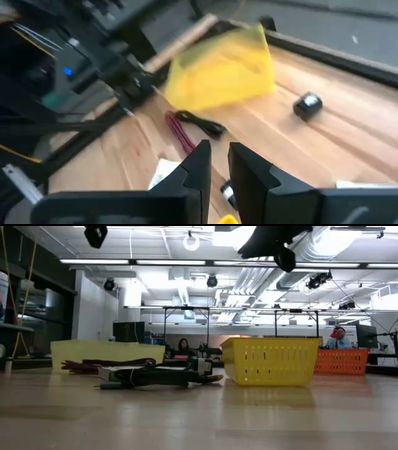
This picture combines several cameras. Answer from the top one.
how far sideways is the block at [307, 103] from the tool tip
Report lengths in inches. Right by 7.1 inches
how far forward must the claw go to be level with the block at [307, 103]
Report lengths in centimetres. 25.2 centimetres
